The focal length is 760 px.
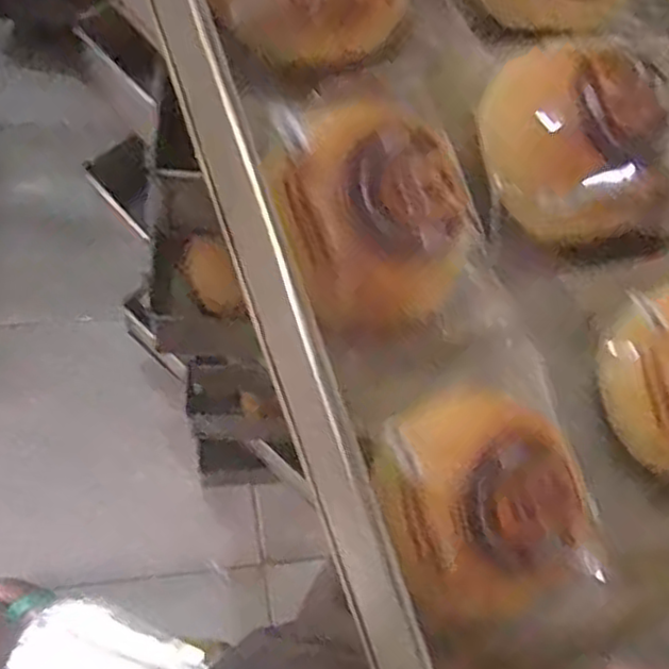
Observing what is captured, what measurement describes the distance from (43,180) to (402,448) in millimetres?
1117

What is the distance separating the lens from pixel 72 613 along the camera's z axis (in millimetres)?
581

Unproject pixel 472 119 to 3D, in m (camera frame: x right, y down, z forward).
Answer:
(0.063, -0.097, 0.366)

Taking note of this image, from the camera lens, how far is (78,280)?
111.0 cm

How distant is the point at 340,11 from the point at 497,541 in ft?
0.741

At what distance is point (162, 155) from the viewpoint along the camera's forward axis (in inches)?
20.21

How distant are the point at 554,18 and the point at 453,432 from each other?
20.2 centimetres

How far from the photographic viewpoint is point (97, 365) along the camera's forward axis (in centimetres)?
109.3

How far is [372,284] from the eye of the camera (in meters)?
0.314

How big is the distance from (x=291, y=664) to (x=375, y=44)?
363mm

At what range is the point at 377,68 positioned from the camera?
360 millimetres

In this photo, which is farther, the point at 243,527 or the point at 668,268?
the point at 243,527

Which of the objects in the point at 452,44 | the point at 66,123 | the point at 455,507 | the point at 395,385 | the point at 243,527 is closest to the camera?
the point at 455,507

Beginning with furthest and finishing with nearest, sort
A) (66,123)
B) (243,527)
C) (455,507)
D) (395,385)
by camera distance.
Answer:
(66,123) > (243,527) > (395,385) > (455,507)

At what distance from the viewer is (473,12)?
1.203 feet

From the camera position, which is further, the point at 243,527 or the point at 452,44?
the point at 243,527

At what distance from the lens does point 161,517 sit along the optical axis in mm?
1005

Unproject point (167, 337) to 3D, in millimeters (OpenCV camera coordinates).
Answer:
(-139, 4, 629)

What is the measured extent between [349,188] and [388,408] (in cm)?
9.2

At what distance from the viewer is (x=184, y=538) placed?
98.9cm

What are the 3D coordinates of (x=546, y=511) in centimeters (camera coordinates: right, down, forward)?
(8.5, 7.1, 30.2)

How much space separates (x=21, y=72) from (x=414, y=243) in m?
1.187

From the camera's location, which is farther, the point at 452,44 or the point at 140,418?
the point at 140,418
